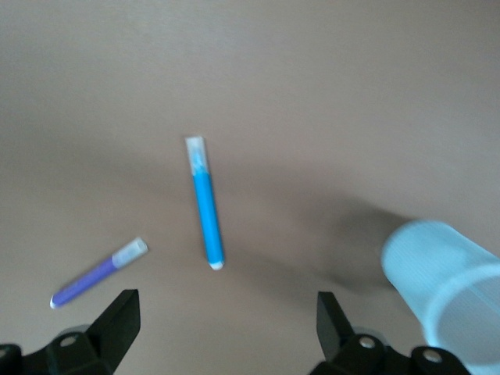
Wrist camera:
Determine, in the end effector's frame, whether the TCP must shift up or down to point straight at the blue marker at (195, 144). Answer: up
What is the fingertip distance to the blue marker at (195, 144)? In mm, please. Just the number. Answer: 164
